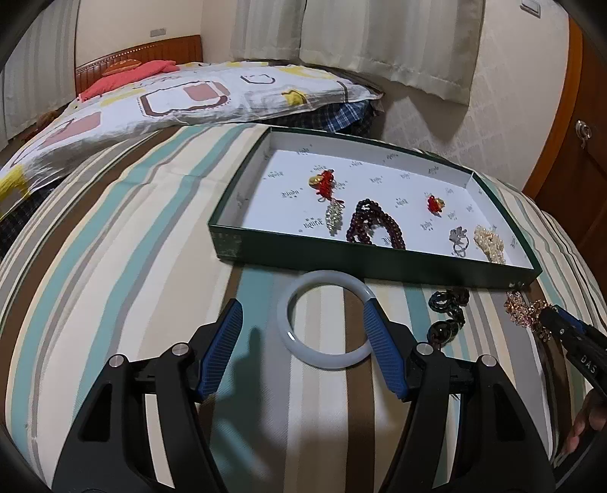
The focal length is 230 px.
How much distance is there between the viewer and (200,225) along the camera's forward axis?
0.194 meters

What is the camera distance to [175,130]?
0.376 metres

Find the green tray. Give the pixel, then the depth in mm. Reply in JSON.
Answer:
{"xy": [379, 266], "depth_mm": 160}

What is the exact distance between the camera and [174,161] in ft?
0.894

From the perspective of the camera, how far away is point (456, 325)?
137mm

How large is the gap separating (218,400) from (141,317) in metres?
0.078

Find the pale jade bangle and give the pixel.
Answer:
(323,322)

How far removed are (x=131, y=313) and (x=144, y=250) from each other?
0.060m

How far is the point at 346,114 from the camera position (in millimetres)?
761

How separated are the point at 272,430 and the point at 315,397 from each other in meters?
0.032

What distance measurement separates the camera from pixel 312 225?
0.678 ft

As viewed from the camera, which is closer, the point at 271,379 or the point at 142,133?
the point at 271,379

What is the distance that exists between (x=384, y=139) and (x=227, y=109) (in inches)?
29.47

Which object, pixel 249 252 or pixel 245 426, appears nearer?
pixel 245 426

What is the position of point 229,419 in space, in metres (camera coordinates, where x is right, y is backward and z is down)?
(-0.040, -0.096, 0.094)

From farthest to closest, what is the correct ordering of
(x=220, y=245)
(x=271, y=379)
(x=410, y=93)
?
(x=410, y=93) → (x=220, y=245) → (x=271, y=379)

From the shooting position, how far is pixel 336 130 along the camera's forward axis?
77.4 cm

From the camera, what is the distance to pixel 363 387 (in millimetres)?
117

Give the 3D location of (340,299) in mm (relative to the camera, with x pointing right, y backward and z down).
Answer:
(26, -159, 38)
